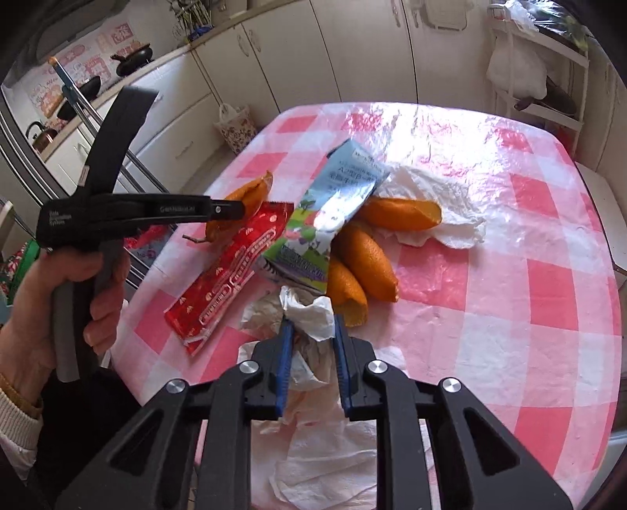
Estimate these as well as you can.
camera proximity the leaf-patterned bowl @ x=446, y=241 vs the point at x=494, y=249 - no leaf-patterned bowl in view
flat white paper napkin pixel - x=321, y=467
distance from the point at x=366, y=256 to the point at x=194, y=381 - 15.9 centimeters
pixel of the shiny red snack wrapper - x=231, y=271
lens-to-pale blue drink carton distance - 15.4 centimeters
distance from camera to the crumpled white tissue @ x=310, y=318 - 11.6 centimeters
